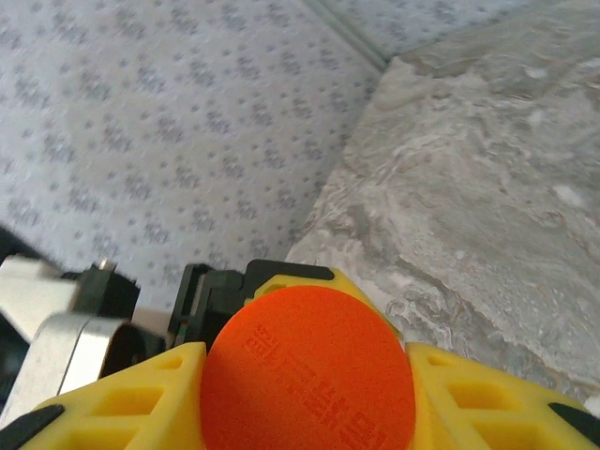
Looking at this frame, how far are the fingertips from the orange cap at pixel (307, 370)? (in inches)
~0.6 in.
